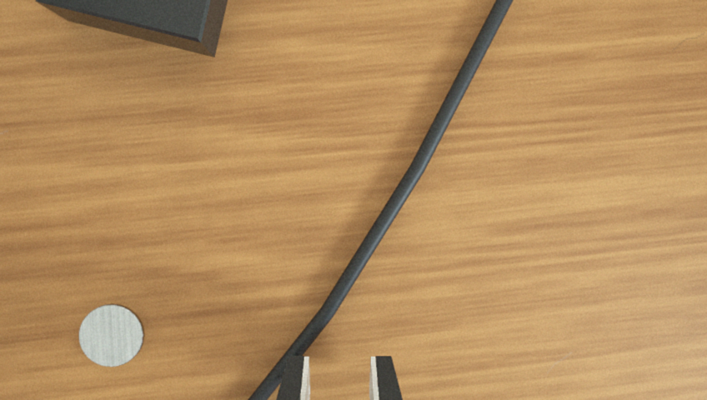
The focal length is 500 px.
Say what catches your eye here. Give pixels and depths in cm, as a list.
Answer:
- coin (111,335): 16.9 cm

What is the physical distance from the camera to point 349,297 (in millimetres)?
175

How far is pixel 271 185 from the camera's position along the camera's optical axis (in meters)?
0.172

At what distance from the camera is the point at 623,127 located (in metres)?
0.177

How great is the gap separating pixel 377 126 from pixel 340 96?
0.016 m

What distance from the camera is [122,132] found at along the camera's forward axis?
0.169m

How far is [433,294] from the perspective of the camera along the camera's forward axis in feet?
0.578

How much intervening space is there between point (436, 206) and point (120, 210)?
0.107m

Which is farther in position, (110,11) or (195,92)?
(195,92)

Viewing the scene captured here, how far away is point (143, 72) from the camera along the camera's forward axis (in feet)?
0.552

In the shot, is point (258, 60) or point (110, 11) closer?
point (110, 11)

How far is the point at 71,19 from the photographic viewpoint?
162 millimetres

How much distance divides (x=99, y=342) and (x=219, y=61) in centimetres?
10.3

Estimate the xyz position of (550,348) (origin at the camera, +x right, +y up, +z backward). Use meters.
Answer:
(0.070, -0.053, -0.179)

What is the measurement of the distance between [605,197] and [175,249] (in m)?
0.151

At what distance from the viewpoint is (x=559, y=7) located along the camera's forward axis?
174 millimetres

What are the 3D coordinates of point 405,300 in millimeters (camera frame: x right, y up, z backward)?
(18, -35, -176)
